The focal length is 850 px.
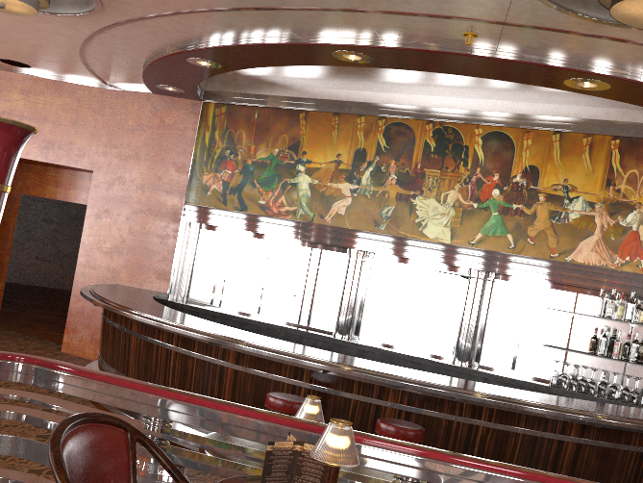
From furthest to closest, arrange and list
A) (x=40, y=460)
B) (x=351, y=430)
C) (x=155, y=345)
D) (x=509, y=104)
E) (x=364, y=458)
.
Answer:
(x=509, y=104) > (x=155, y=345) > (x=40, y=460) > (x=364, y=458) > (x=351, y=430)

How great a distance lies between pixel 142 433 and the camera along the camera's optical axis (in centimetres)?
258

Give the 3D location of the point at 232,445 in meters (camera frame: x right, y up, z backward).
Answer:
(-0.29, -0.65, -2.70)

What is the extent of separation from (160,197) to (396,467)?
28.5 feet

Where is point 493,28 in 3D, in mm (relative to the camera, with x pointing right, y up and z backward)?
(1201, 1493, -6125)

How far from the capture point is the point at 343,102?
10008 millimetres

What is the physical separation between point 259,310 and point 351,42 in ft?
14.5

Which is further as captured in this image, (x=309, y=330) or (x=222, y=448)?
(x=309, y=330)

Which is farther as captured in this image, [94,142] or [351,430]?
[94,142]

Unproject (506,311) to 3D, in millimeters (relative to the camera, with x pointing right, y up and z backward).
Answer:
(1963, -747, -9273)

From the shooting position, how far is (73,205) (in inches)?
847

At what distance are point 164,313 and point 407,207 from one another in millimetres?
3145

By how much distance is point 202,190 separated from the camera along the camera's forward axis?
35.4 feet

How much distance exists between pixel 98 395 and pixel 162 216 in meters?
8.23

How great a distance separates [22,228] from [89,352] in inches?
429

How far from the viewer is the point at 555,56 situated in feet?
21.5

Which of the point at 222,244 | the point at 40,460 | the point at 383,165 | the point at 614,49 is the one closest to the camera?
the point at 40,460

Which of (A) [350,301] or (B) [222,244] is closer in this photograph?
(A) [350,301]

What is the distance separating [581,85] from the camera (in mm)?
7004

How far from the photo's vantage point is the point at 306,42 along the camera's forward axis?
715 cm

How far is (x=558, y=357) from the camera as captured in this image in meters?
9.00

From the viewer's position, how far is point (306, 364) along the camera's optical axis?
6.44 m

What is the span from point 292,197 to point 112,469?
7.88m
